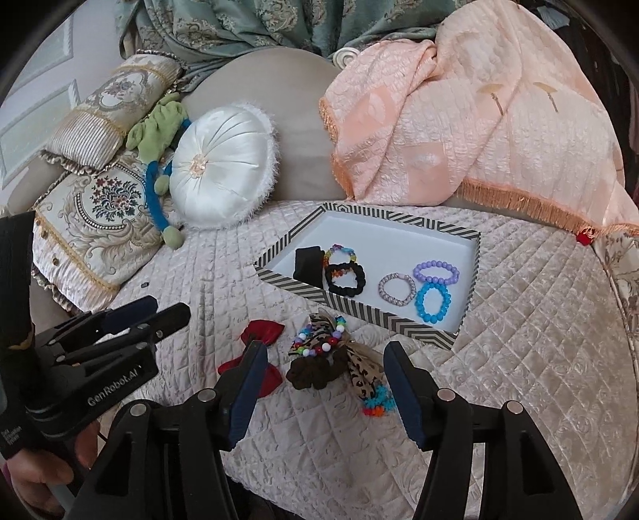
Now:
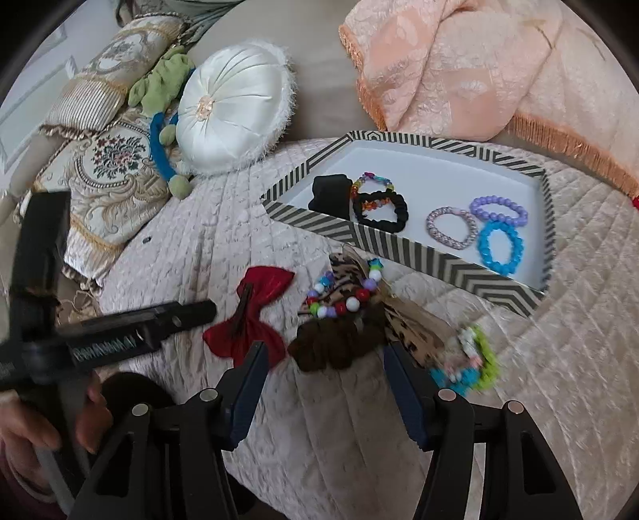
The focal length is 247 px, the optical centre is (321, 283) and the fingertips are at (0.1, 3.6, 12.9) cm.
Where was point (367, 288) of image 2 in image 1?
[335, 336]
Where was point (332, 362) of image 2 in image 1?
[314, 384]
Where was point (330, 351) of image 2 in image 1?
[313, 377]
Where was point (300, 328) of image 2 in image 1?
[292, 362]
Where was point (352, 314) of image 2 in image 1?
[325, 353]
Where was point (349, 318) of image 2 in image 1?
[324, 356]
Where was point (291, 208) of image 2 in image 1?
[279, 276]
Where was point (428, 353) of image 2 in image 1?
[375, 376]
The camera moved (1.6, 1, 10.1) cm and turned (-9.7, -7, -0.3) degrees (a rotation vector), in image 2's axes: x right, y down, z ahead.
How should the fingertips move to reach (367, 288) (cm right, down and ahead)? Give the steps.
Match in image 1: (335, 336)
Lens distortion: small
Without the rotation = (335, 336) rotated by (9.7, 7, 0.3) degrees = (365, 294)
Shift in y = 294 - 288 = 6 px, too small to triangulate
Estimated depth ~ 17.5 cm
Right of the camera = (x - centre x) * depth / focal length = (367 - 321) * 17.5 / 247 = 3.3 cm
Down from the camera = (y - centre y) * depth / focal length = (288 - 283) * 17.5 / 247 = 0.4 cm
Offset = (right, down, depth) - fingertips = (3.3, 0.4, 17.5) - (0.1, 3.6, 12.9) = (3.2, -3.2, 4.6) cm
Between the fingers? no
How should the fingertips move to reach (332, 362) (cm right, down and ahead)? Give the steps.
Match in image 1: (314, 384)
Lens distortion: too large to triangulate
Estimated depth ~ 15.9 cm
Right of the camera = (x - centre x) * depth / focal length = (332 - 321) * 15.9 / 247 = 0.7 cm
Down from the camera = (y - centre y) * depth / focal length = (362 - 283) * 15.9 / 247 = 5.1 cm
Offset = (right, down, depth) - fingertips = (0.7, 5.1, 15.9) - (0.1, 3.6, 12.9) = (0.6, 1.5, 3.0) cm
Between the fingers? no
